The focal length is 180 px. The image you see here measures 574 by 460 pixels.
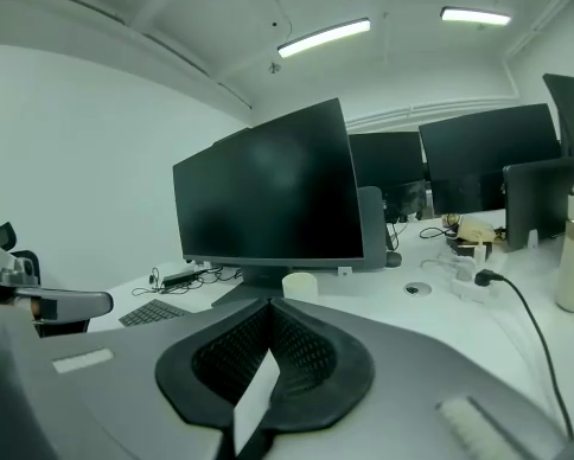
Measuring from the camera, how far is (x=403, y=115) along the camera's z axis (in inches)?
92.87

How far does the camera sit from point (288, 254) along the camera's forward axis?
379mm

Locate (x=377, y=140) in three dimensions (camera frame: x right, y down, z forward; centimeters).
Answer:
(39.4, -37.0, 67.1)

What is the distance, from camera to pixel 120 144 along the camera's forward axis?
3.569 ft

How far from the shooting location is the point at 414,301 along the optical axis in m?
0.345

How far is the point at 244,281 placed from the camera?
544mm

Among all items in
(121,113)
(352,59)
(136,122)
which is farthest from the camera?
(352,59)

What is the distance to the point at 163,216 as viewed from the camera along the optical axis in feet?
4.943

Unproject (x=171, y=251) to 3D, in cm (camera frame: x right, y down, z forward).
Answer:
(-113.8, 23.9, 156.4)

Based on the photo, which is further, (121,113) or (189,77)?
(189,77)

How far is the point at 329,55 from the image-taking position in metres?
2.283

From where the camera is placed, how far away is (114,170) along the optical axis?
1.066 m

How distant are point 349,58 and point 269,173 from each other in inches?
147.83

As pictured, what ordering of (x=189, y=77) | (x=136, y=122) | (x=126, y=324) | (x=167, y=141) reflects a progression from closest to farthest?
(x=126, y=324)
(x=136, y=122)
(x=167, y=141)
(x=189, y=77)

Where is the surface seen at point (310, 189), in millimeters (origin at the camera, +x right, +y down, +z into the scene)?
(45, -78, 338)

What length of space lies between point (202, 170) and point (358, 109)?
3273 mm

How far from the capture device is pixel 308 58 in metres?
2.365

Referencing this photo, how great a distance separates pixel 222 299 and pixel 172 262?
588mm

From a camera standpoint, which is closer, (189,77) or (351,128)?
(189,77)

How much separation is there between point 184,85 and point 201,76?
1.889ft

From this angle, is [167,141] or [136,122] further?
[167,141]

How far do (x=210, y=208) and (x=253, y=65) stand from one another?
3474 mm

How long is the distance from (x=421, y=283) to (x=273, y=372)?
1.312ft
